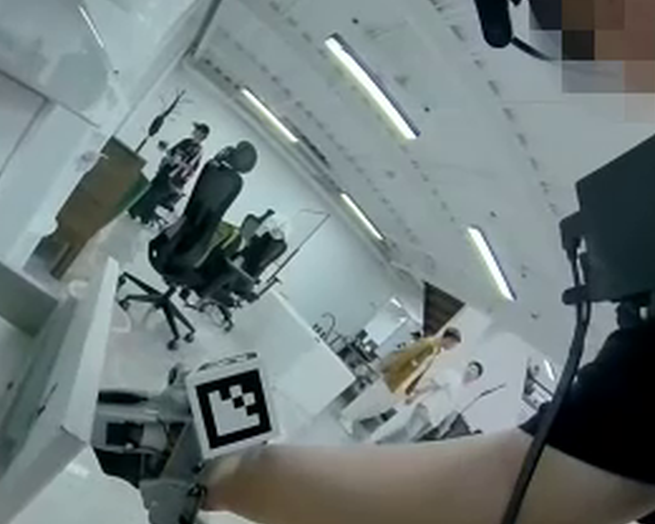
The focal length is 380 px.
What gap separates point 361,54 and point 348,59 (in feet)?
1.70

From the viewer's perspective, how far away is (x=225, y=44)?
5.51 meters

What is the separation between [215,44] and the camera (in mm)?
5612

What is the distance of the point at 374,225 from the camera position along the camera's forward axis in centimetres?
704.4

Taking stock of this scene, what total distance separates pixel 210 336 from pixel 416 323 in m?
4.29

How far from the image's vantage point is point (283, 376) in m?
3.81

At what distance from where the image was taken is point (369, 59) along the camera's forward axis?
13.060 ft

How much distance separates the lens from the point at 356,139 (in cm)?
589.2

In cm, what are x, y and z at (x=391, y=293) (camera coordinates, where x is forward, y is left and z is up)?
(719.2, -111.5, -52.5)

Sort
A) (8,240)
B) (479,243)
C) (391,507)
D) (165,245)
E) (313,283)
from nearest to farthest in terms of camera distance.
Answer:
(391,507)
(8,240)
(165,245)
(479,243)
(313,283)

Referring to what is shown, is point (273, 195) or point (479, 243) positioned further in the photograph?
point (273, 195)

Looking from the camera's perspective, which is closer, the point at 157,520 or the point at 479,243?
the point at 157,520

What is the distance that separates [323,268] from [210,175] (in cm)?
432.9

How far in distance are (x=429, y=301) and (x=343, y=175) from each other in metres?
2.61

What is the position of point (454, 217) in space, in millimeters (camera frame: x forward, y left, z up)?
(5695, -1711, 604)

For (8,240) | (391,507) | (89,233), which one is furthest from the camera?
(89,233)

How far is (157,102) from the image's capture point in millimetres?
5104

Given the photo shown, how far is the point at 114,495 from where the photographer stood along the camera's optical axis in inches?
32.88

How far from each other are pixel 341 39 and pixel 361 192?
11.652ft

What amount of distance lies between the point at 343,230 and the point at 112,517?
613.7 cm

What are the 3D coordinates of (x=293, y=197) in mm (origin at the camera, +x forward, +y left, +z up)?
(6508, 511, 1035)

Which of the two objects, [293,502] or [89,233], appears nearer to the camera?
[293,502]

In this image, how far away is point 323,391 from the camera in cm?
403.8
